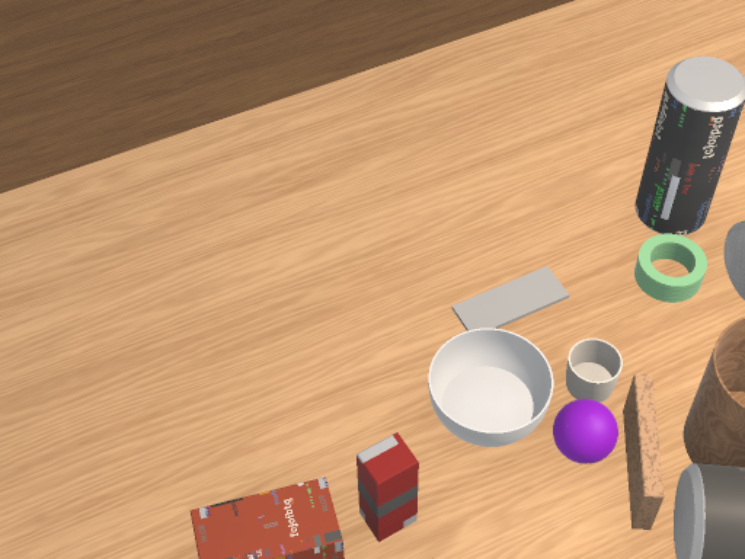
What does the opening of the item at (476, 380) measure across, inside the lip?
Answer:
7.7cm.
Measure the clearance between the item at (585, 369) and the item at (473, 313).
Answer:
5.1cm.
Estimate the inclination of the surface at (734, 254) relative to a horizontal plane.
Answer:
90 deg.
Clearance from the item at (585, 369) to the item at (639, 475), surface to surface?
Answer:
1.1cm.
